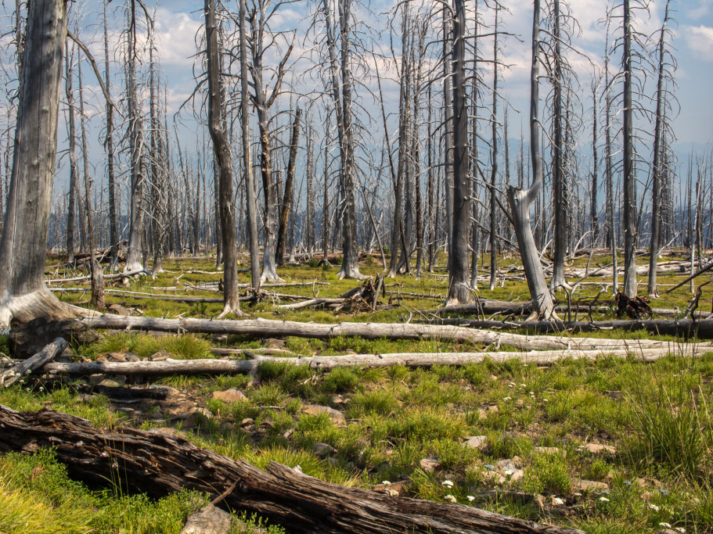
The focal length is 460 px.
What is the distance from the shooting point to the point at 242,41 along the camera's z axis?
1282 cm

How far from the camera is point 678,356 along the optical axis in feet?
20.9

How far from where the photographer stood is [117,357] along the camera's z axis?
5.67 meters

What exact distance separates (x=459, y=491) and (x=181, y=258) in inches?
1478

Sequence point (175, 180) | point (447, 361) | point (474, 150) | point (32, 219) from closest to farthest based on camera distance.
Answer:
point (447, 361) < point (32, 219) < point (474, 150) < point (175, 180)

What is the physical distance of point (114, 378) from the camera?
5.36 m

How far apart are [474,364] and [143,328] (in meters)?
4.89

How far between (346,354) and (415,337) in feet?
4.59

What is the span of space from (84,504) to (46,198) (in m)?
6.45

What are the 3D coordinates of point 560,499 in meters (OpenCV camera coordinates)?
(1.39, 1.59, 3.15)

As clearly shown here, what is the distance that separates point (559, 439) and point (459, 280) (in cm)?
689

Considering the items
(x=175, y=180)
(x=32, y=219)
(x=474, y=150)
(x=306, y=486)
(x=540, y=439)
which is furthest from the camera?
(x=175, y=180)

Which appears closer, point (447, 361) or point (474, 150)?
point (447, 361)

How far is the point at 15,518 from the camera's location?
228cm

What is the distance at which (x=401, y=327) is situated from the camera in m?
7.28

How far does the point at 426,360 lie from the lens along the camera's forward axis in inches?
243

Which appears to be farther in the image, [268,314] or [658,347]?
[268,314]

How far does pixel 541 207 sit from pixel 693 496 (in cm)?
4469

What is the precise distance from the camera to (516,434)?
444 centimetres

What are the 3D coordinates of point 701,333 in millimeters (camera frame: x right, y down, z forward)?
(5230, 1009, 7057)

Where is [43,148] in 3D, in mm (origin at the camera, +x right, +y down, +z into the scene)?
(-5172, -1965, 7448)

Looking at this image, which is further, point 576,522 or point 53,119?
point 53,119

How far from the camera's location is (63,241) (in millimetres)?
59178
